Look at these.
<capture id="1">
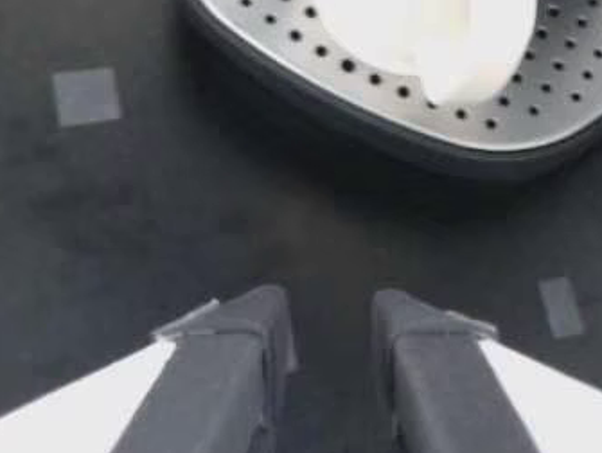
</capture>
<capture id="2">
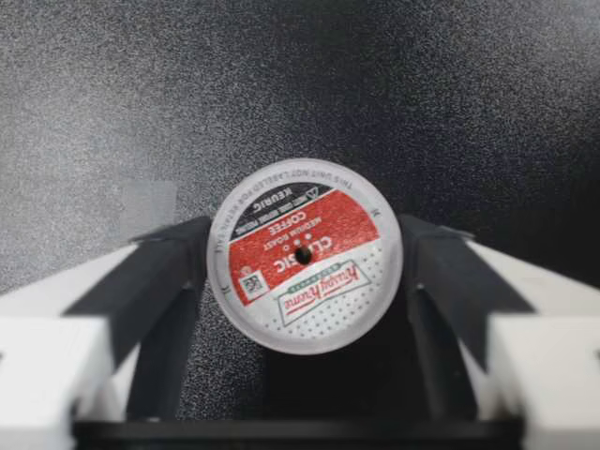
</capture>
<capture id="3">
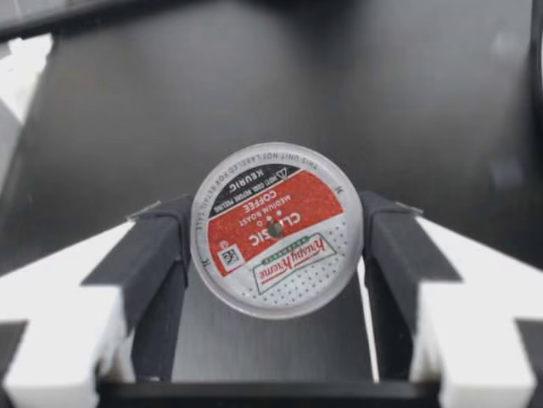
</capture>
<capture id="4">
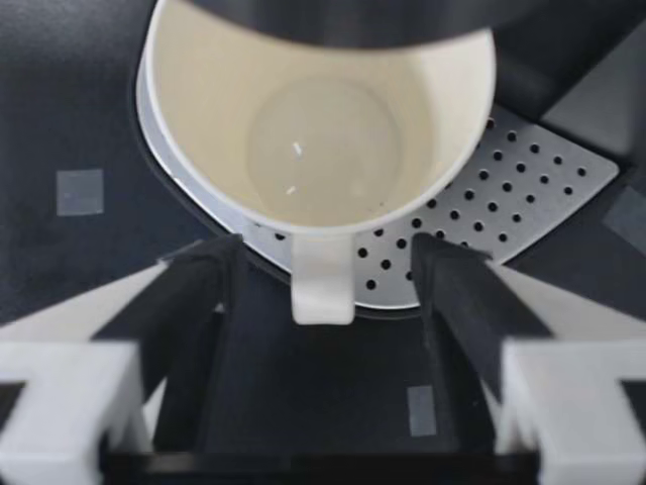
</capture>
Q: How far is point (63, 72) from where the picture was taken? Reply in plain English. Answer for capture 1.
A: That's 36.9cm.
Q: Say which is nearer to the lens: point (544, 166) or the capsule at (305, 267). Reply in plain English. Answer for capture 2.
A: The nearer one is the capsule at (305, 267).
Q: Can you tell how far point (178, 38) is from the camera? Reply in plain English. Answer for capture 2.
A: Roughly 20.1cm.
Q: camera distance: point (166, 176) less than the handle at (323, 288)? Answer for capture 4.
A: No.
